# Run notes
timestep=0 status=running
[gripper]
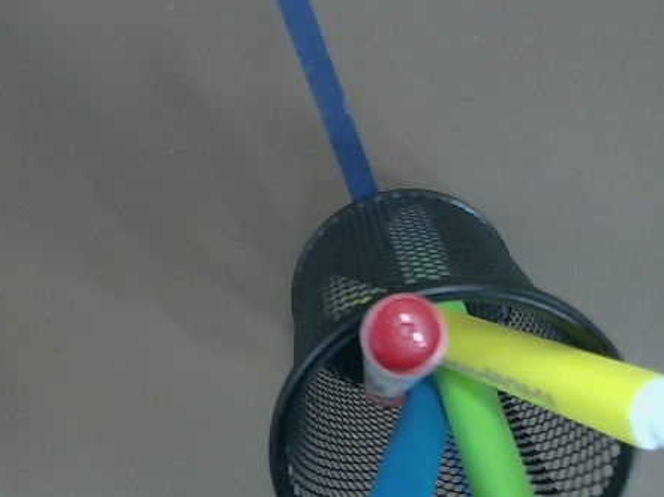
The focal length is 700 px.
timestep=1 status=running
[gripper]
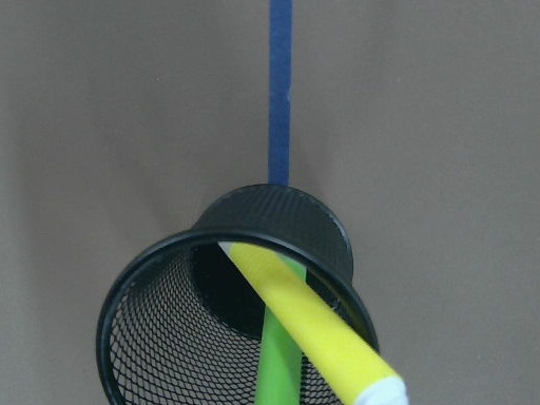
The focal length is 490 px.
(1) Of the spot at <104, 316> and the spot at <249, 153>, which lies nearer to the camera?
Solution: The spot at <104, 316>
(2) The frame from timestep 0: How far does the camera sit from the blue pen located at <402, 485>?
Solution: 166 millimeters
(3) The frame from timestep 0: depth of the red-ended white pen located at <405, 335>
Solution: 146 millimeters
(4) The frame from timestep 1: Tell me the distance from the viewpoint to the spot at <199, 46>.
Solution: 227 millimeters
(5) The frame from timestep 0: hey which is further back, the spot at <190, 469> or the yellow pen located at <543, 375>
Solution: The spot at <190, 469>
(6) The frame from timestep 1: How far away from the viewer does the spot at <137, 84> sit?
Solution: 234 millimeters
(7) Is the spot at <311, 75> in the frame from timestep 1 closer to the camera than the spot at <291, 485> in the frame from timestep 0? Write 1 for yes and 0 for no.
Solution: 0
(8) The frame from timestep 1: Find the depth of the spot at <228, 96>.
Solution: 230 millimeters
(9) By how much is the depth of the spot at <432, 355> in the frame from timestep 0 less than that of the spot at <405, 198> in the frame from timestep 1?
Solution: 82 millimeters
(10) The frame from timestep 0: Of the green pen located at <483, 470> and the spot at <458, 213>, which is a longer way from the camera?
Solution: The spot at <458, 213>
